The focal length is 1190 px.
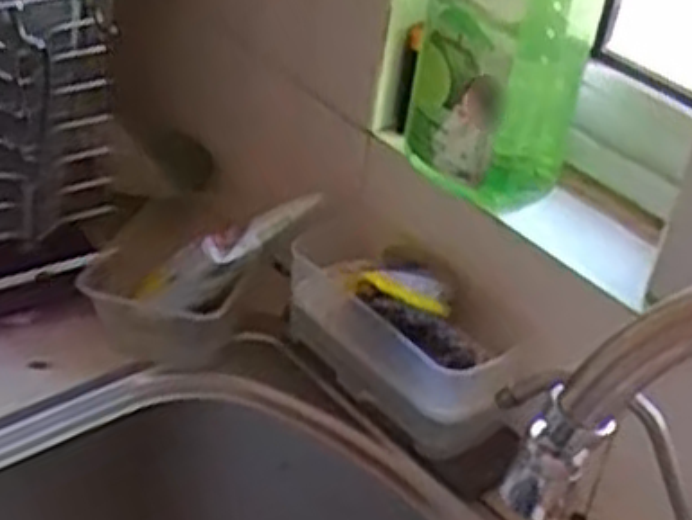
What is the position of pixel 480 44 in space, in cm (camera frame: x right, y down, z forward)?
(8.1, -13.1, 73.0)

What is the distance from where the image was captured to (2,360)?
2.806 feet

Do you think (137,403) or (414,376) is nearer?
(414,376)

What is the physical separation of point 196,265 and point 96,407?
4.89 inches

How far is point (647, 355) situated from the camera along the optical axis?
0.41m

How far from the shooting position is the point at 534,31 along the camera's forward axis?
711mm

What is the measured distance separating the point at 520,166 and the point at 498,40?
3.26 inches

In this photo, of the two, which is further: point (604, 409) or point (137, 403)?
point (137, 403)

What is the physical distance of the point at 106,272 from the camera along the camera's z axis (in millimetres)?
893

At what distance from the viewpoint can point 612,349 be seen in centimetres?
41.5

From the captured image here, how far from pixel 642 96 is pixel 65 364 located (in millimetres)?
454

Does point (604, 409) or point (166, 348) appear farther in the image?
point (166, 348)

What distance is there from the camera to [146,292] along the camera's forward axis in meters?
0.89

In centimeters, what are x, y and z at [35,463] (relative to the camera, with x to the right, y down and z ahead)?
(-21.6, 14.1, 81.3)

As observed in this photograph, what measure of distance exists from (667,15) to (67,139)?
42.2cm

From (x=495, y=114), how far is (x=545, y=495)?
352 mm

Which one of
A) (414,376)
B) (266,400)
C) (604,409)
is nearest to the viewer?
(604,409)

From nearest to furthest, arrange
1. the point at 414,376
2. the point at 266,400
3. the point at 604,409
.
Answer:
1. the point at 604,409
2. the point at 414,376
3. the point at 266,400

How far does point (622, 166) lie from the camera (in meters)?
0.84

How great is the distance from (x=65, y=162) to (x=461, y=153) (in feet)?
0.91

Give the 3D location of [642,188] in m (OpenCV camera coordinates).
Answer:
(0.207, -0.051, 0.855)

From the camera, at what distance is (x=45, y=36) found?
0.77 meters

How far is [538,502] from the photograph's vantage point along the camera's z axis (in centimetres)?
45.2
